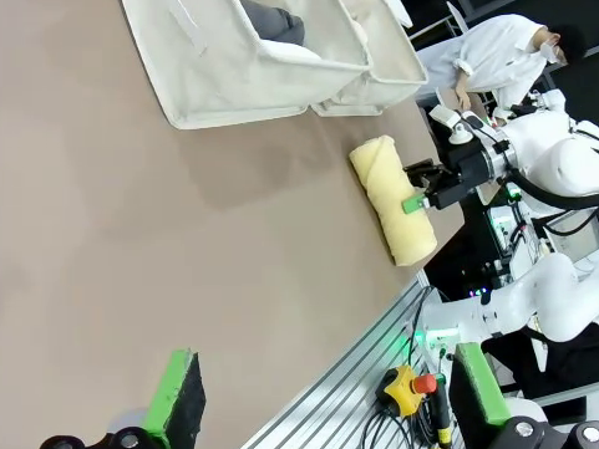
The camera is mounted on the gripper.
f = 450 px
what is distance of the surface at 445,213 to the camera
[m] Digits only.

1.040

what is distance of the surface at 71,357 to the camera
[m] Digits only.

0.294

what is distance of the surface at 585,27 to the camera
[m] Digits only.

3.267

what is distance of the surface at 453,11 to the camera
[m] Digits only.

3.758

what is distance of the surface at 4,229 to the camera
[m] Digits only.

0.283

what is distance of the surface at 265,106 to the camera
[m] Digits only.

0.525

